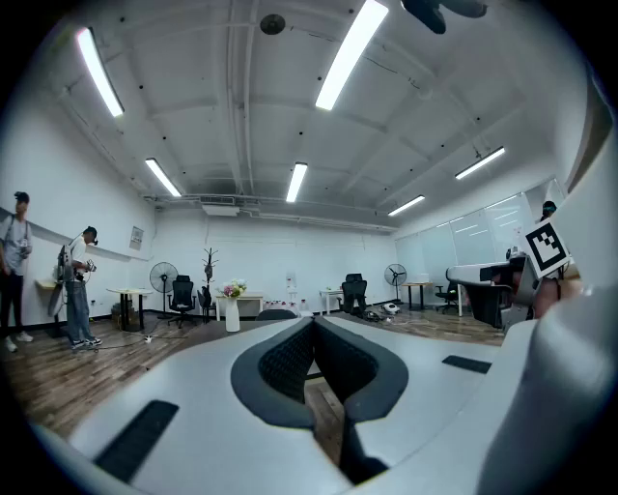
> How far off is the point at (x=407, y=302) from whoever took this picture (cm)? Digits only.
418.6
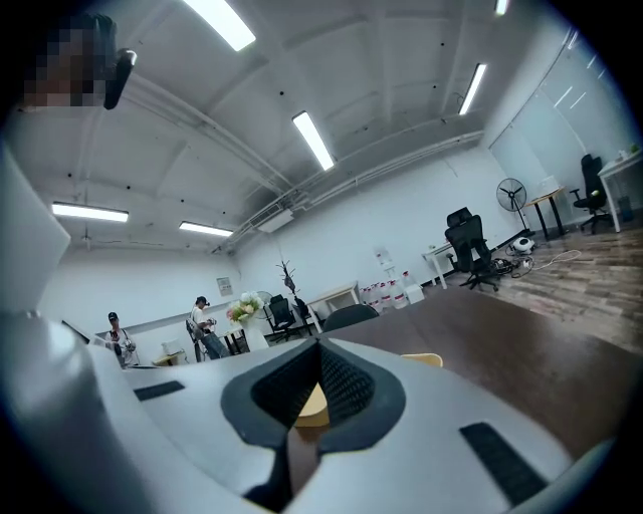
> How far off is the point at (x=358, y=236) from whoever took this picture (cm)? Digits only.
330.4
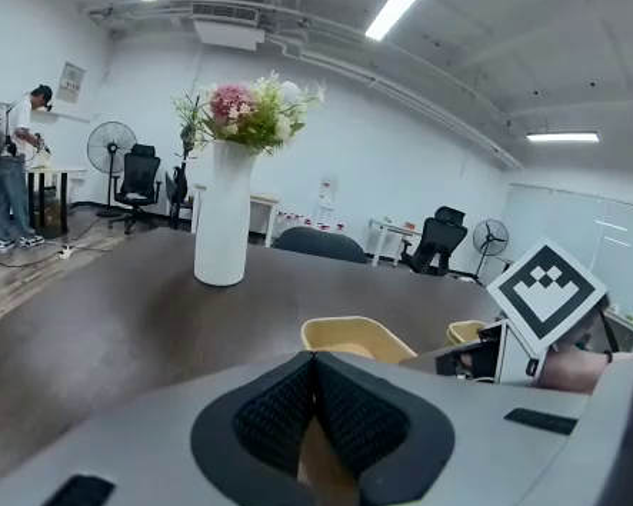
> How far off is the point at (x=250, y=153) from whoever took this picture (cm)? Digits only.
30.0
